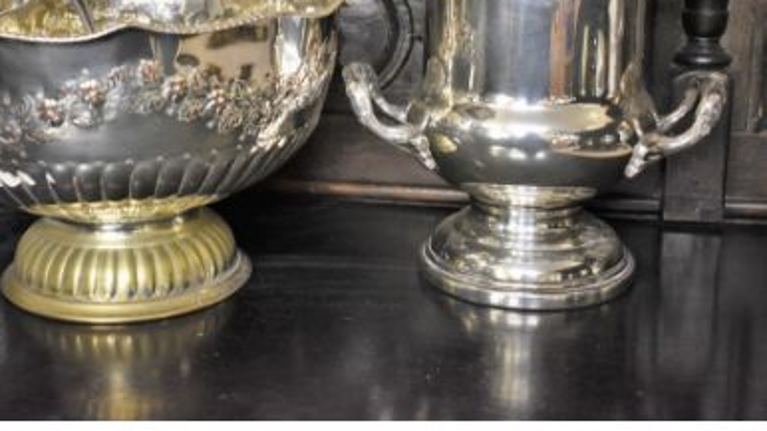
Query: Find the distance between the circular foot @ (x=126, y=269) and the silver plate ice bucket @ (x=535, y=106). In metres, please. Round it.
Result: 0.28 m
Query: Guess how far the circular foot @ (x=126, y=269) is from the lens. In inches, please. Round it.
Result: 40 in
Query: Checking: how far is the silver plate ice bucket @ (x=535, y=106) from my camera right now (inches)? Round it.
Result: 39 in
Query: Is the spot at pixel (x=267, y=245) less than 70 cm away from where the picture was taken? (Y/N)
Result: N
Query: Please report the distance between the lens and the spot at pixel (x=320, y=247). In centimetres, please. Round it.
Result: 113 cm
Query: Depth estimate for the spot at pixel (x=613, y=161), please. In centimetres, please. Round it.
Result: 101 cm
